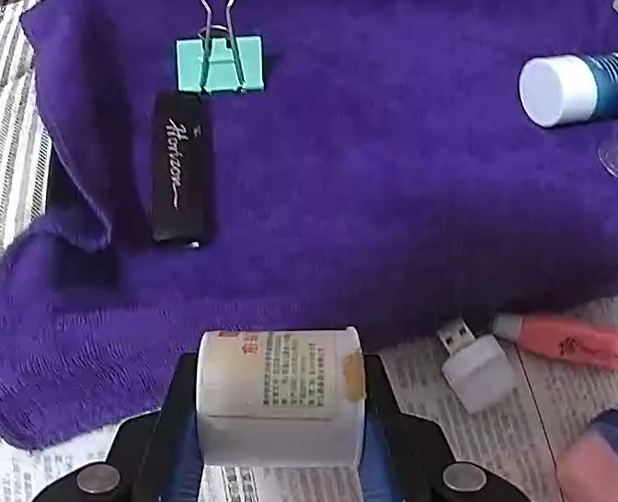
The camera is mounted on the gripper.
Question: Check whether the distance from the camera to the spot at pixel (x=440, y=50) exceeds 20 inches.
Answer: No.

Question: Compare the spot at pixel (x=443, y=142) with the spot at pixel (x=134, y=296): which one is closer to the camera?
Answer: The spot at pixel (x=134, y=296) is nearer.

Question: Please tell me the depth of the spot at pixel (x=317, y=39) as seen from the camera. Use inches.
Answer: About 11.6 inches from the camera.

